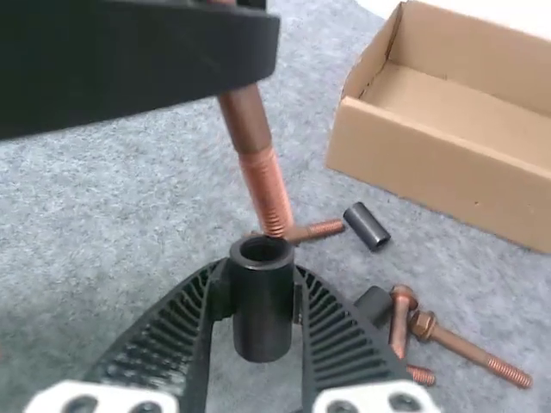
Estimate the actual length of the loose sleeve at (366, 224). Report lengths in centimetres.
3.6cm
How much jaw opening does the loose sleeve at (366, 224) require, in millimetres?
18mm
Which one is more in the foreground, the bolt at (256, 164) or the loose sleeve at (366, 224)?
the bolt
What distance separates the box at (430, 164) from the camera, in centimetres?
26.8cm
